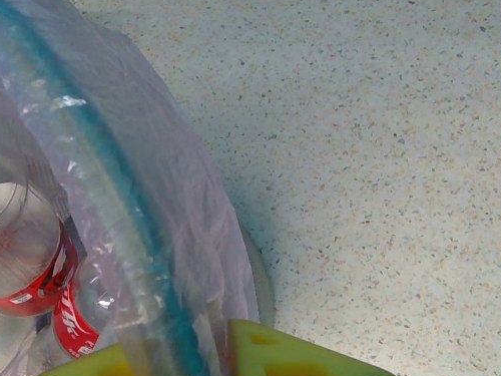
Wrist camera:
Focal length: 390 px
Q: The gripper needs to line up with the lavender bag liner @ (183, 201); what side-to-side move does that take? Use a full sentence.
A: With respect to the gripper tips, the lateral displacement of the lavender bag liner @ (183, 201) is 0.5 centimetres to the left.
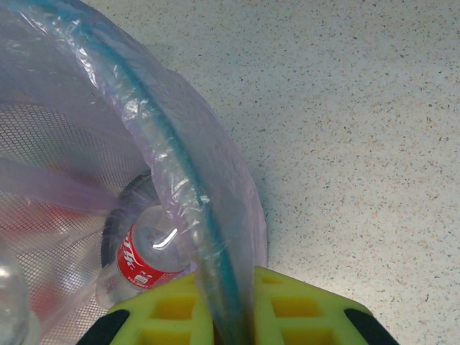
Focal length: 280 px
Q: The gripper needs to line up with the red-labelled bottle @ (144, 259); what side-to-side move does that take? Use a full sentence.
A: With respect to the gripper tips, the lateral displacement of the red-labelled bottle @ (144, 259) is 7.1 centimetres to the left.
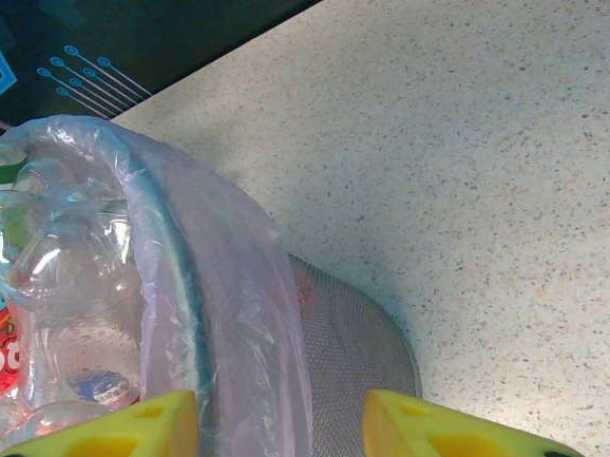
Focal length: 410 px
Q: The gripper needs to line up with the lavender bag @ (250, 317); what side-to-side move does that take? Use a full sentence.
A: With respect to the gripper tips, the lateral displacement of the lavender bag @ (250, 317) is 0.9 centimetres to the left.
